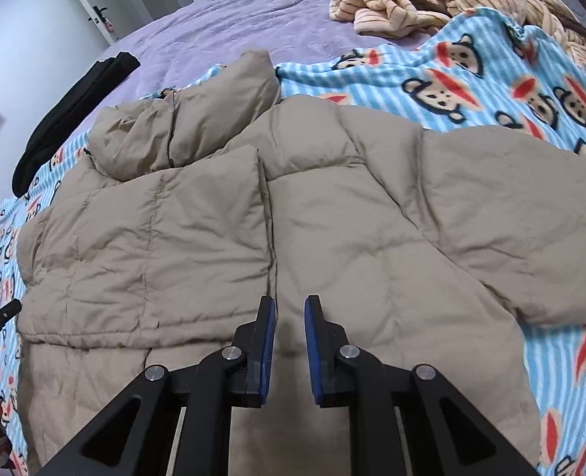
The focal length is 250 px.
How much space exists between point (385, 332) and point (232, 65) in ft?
0.831

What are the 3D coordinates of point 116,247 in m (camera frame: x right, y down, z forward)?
(-0.143, 0.007, 0.167)

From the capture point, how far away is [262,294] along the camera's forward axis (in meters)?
0.146

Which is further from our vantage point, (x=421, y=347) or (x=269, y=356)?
(x=421, y=347)

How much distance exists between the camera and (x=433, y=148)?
15.6cm

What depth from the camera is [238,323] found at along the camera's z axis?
139 mm

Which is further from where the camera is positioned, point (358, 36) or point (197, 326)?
point (358, 36)

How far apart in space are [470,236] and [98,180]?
1.137ft

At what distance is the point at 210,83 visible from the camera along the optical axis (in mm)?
197

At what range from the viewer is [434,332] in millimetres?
112

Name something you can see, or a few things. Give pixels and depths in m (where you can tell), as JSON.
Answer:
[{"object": "tan quilted puffer jacket", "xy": [355, 228], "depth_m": 0.151}, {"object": "blue striped monkey-print blanket", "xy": [498, 84]}, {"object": "sleeve", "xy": [540, 228]}]

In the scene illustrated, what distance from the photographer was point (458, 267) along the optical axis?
12.4 centimetres

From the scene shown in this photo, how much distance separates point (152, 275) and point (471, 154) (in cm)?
25.3

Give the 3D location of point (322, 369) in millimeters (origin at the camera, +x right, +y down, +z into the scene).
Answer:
(10, 43, 74)

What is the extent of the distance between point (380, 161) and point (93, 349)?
27.3cm

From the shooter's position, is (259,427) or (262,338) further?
(259,427)

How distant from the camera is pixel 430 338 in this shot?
11.1 centimetres

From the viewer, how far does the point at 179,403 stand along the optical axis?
0.207ft
